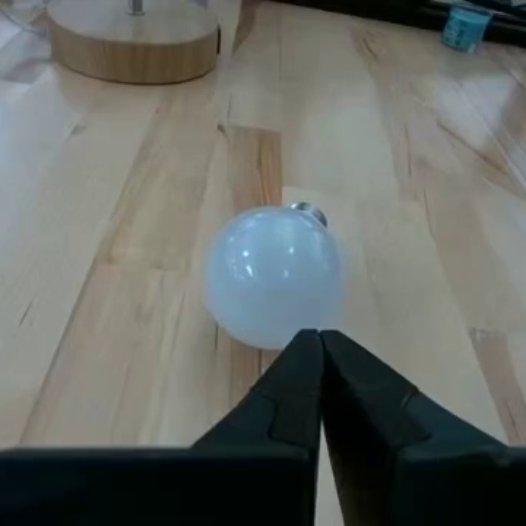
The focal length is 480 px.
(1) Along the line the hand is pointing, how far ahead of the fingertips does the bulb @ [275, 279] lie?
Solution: Estimated 0.06 m.
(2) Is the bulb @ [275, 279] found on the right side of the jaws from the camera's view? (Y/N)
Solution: N
